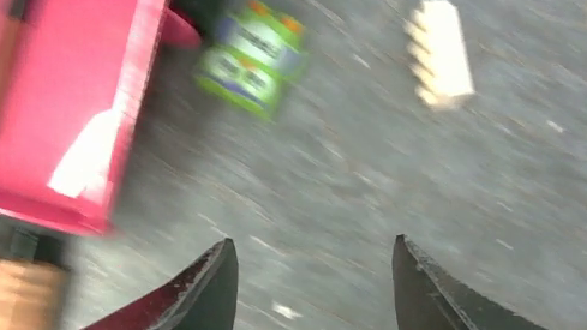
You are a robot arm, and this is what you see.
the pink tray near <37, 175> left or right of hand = left
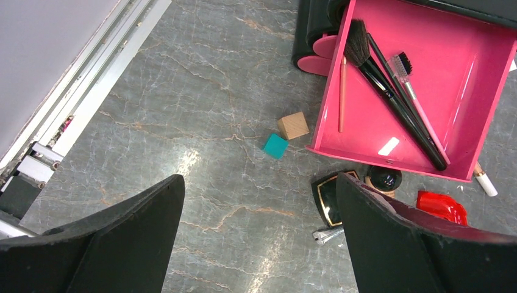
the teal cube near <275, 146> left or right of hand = right
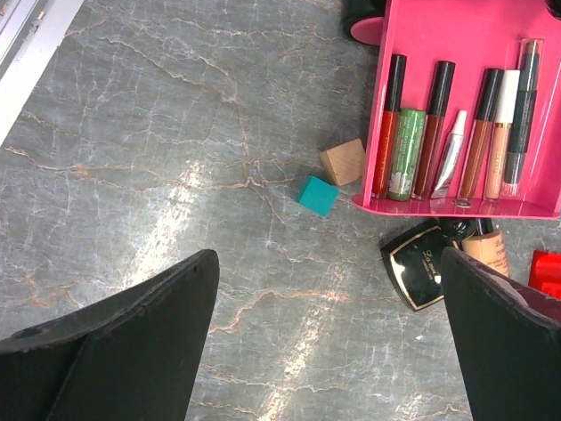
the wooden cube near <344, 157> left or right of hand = right
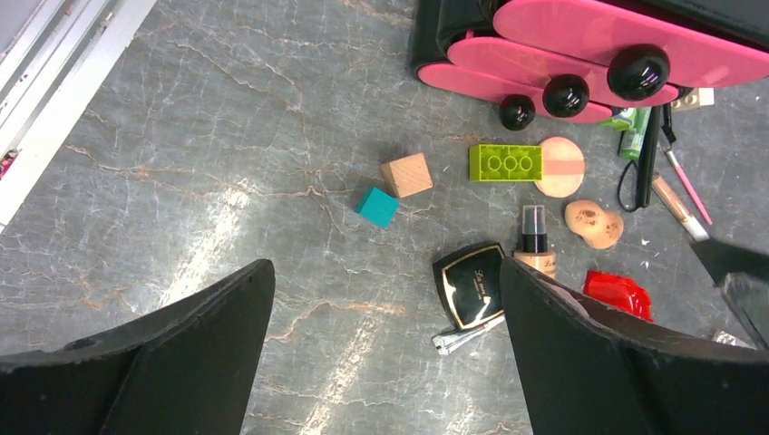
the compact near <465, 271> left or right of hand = right
